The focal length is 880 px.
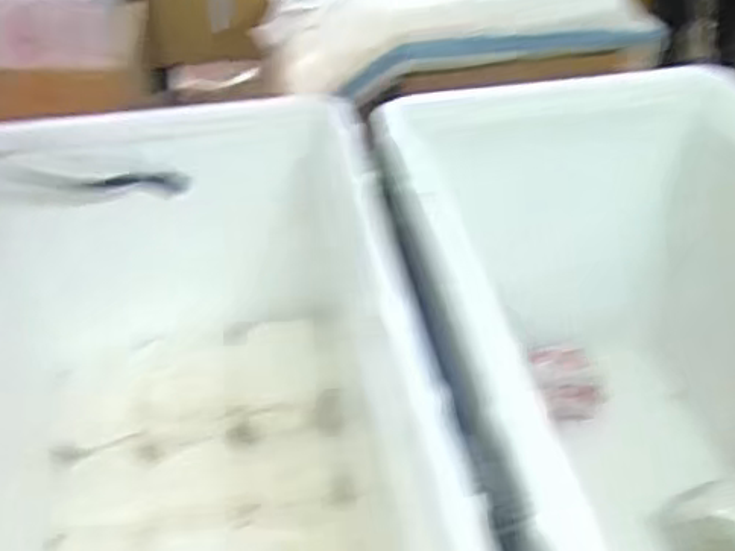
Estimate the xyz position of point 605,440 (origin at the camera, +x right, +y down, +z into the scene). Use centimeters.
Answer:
(28.6, 19.9, 105.7)

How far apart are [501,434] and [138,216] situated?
1.353 ft

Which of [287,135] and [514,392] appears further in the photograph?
[287,135]

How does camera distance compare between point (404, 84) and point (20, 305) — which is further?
point (404, 84)

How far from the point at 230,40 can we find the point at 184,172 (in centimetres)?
133.7

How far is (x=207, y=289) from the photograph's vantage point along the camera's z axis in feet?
2.55

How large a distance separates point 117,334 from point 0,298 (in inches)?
3.87

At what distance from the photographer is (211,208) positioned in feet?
2.48

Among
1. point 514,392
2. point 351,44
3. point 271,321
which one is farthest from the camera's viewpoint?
point 351,44

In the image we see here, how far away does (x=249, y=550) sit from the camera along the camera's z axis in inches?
29.29

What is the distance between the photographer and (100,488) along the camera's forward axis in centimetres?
76.7

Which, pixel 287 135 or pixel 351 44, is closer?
pixel 287 135

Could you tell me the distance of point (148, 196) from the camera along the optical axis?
2.417 ft

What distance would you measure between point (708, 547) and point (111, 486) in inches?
19.39

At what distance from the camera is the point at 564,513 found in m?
0.41

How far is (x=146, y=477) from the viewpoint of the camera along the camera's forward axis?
2.568ft

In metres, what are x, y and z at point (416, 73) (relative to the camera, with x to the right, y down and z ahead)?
(0.083, -0.341, 1.477)

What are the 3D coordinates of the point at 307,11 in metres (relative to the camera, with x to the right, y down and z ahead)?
(-0.107, -0.473, 1.570)

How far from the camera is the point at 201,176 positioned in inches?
29.27

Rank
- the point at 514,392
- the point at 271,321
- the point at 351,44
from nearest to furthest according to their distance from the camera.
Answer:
the point at 514,392
the point at 271,321
the point at 351,44

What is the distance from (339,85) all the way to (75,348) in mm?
820

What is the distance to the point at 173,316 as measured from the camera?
775mm

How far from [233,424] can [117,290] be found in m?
0.16
